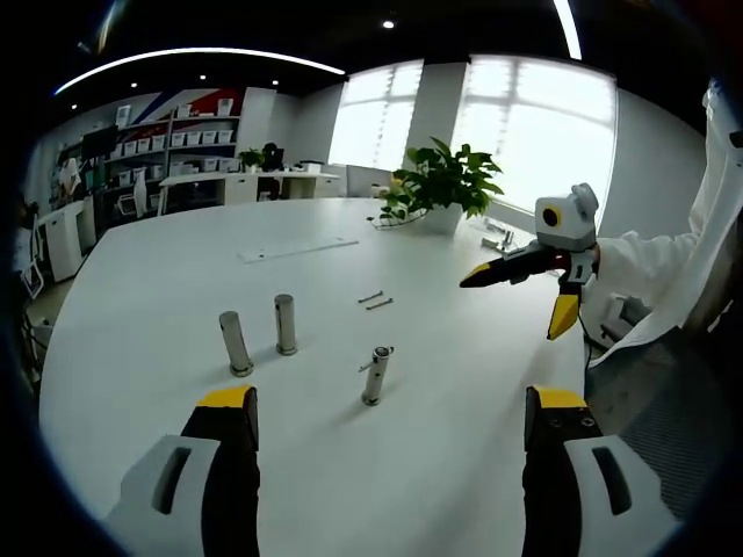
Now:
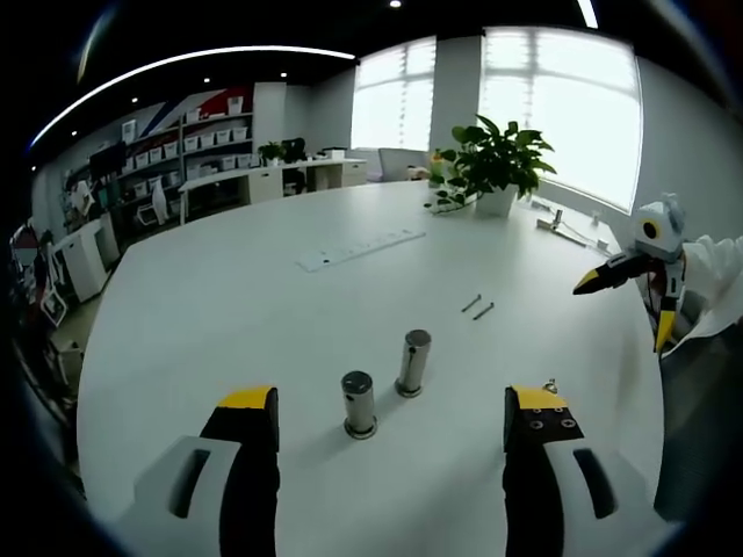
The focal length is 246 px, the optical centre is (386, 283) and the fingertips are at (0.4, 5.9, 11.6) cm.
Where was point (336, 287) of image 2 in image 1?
[265, 277]
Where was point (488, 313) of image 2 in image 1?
[384, 307]
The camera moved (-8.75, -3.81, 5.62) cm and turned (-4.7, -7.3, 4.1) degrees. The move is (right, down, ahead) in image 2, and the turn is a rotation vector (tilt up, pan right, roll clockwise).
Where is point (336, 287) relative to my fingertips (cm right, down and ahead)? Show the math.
Same point in image 1: (265, 277)
Lens distortion: too large to triangulate
Depth ≈ 34.5 cm
Right of the camera ≈ -7.2 cm
Down from the camera ≈ 0.6 cm
From the fingertips = (right, down, depth) - fingertips = (-7.2, 0.6, 34.5) - (0.4, 5.9, 11.6) = (-7.6, -5.3, 22.9) cm
Between the fingers? no
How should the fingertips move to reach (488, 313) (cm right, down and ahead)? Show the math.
Same point in image 1: (384, 307)
Lens distortion: too large to triangulate
Depth ≈ 31.1 cm
Right of the camera ≈ 13.7 cm
Down from the camera ≈ 4.2 cm
From the fingertips = (right, down, depth) - fingertips = (13.7, 4.2, 31.1) - (0.4, 5.9, 11.6) = (13.3, -1.7, 19.5) cm
Between the fingers? no
